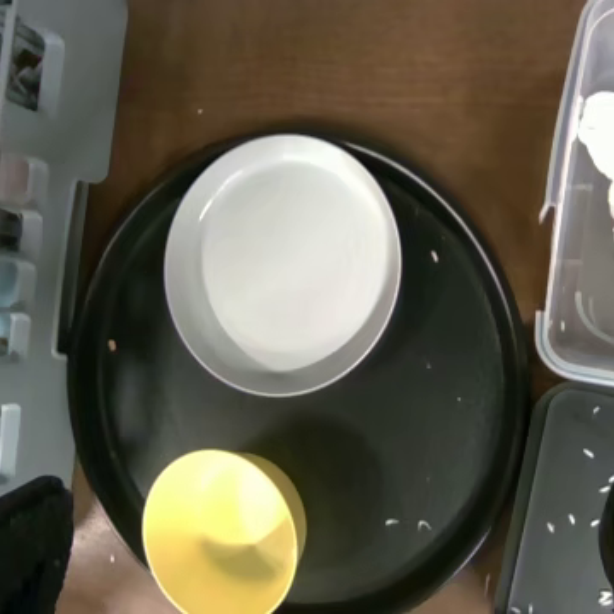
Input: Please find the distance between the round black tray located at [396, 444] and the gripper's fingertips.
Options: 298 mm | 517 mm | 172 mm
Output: 298 mm
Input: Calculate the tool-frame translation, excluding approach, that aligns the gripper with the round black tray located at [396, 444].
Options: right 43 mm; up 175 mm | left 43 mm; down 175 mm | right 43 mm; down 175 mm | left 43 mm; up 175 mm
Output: right 43 mm; down 175 mm
